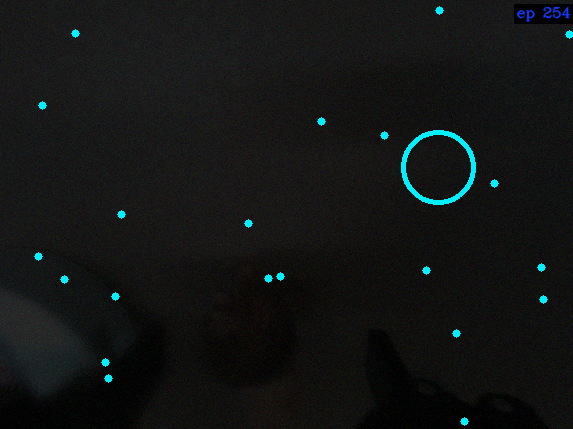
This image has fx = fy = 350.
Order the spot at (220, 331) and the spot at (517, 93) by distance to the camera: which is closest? spot at (220, 331)
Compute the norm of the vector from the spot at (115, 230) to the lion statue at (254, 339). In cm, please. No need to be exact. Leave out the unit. 11
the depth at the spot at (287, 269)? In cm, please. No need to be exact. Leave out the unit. 19
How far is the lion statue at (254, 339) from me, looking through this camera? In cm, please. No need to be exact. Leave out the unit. 13
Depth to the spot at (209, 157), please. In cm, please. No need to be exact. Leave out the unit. 17
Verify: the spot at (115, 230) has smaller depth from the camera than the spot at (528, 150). No.
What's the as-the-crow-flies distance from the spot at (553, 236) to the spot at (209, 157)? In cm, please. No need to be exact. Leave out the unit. 17
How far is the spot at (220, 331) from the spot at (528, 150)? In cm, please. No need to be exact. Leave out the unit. 16
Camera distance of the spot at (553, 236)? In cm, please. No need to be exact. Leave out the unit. 17
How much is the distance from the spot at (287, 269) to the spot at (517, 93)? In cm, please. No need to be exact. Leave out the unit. 14
